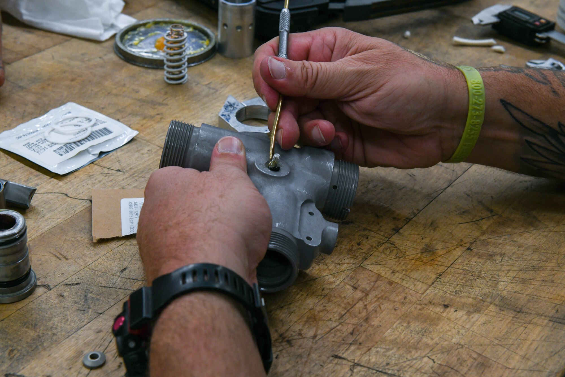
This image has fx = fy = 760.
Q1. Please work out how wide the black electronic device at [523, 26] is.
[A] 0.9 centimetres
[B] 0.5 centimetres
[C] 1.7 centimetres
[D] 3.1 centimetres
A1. [D]

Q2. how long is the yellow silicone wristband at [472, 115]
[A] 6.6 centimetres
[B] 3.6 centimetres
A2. [A]

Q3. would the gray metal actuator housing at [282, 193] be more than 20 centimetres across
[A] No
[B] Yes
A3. [A]

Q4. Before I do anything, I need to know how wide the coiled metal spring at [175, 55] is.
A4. 1.9 centimetres

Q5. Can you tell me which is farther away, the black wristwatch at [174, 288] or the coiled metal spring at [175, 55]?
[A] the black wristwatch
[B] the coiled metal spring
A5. [B]

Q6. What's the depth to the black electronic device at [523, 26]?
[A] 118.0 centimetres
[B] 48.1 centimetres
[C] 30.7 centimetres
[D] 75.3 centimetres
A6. [D]

